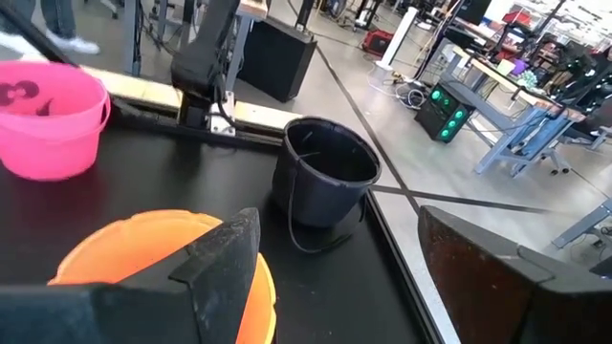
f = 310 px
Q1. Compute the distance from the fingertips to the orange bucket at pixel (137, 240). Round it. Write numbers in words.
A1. Twenty-six centimetres

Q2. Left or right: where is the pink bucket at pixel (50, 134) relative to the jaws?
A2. Left

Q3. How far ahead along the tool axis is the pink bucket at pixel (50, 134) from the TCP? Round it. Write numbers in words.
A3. Twenty-seven centimetres

